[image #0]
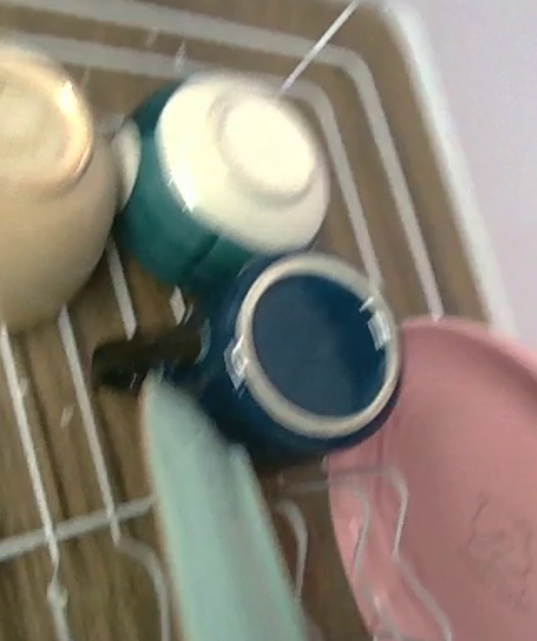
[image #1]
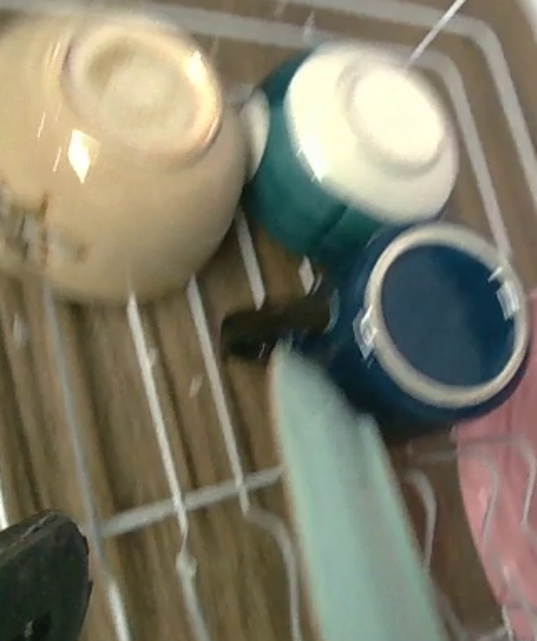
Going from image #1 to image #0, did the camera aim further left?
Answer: No.
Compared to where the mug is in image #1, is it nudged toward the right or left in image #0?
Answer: Left.
